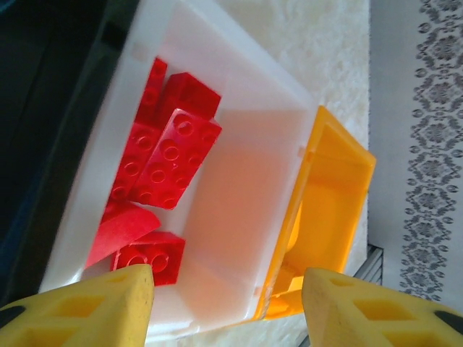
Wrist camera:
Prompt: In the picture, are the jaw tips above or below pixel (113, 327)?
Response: above

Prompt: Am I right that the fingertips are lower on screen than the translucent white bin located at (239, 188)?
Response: yes

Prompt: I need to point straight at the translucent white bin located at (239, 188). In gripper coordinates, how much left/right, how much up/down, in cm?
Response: 0.7 cm right and 2.1 cm down

